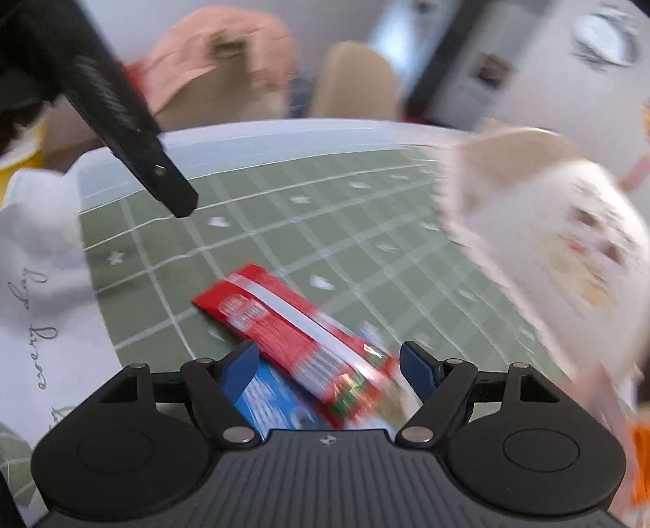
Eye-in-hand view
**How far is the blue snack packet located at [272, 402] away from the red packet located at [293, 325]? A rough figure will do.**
2 in

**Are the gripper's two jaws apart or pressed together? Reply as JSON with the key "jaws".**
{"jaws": "apart"}

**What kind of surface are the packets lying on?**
They are lying on a table covered with a patterned cloth.

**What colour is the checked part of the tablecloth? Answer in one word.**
Green

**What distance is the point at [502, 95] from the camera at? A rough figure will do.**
57 in

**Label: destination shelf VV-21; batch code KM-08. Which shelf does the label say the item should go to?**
The item should go to shelf VV-21.

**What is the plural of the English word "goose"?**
The plural of "goose" is "geese".

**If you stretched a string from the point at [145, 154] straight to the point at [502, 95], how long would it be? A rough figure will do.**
82 in

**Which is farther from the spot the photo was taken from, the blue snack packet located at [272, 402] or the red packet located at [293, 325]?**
The red packet

